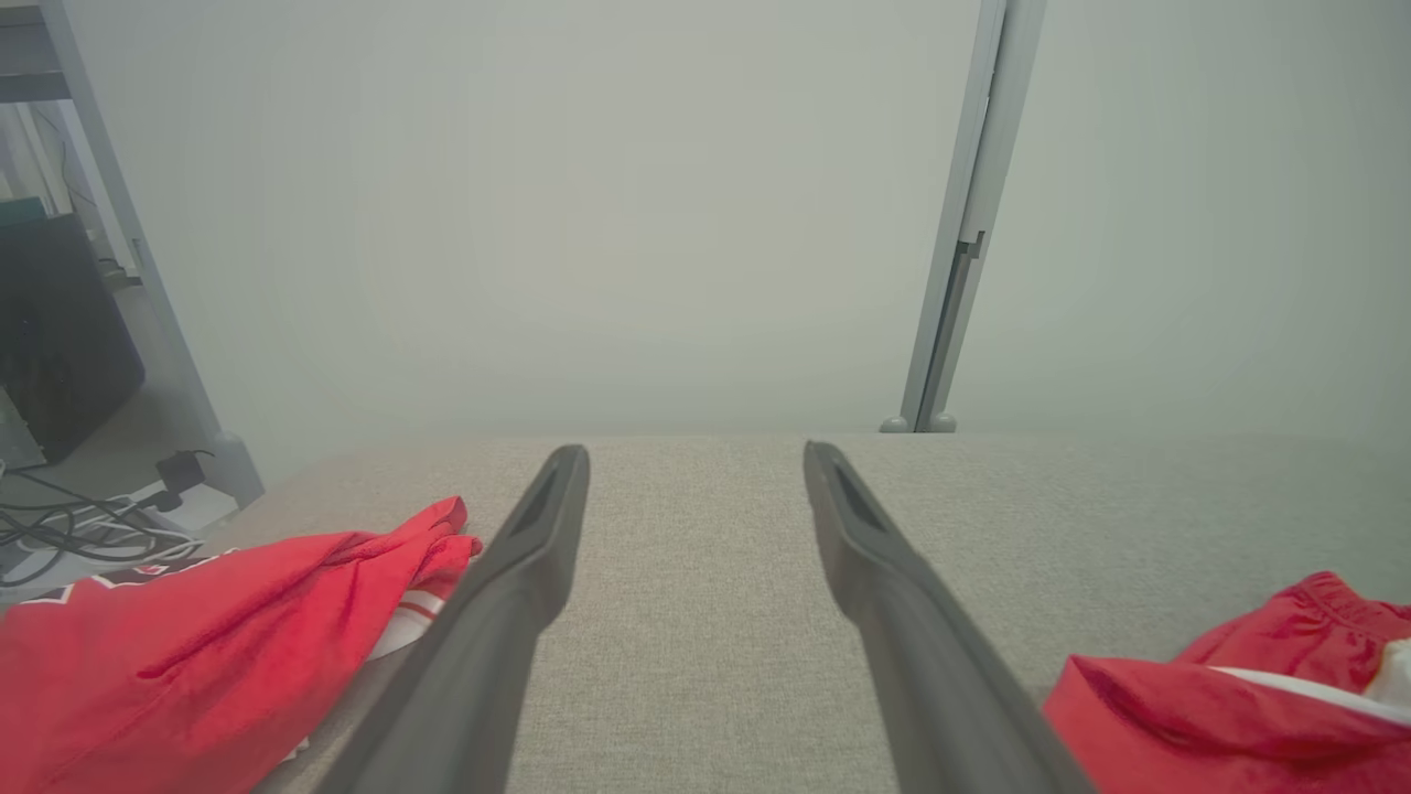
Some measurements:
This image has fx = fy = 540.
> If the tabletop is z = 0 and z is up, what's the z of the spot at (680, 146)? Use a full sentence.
Relative to the tabletop, the height of the spot at (680, 146) is 23.6 centimeters.
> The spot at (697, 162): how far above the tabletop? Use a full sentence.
The spot at (697, 162) is 21.9 centimeters above the tabletop.
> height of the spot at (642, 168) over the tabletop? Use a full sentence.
Measured up from the tabletop, the spot at (642, 168) is at 21.3 centimeters.
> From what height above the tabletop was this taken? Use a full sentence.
The lens's height over the tabletop is 22.2 centimeters.
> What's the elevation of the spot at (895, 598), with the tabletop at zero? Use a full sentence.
Measured up from the tabletop, the spot at (895, 598) is at 16.9 centimeters.
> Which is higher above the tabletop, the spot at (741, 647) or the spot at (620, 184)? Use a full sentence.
The one that's higher is the spot at (620, 184).
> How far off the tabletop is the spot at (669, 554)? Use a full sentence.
Measured up from the tabletop, the spot at (669, 554) is at 0.0 centimeters.
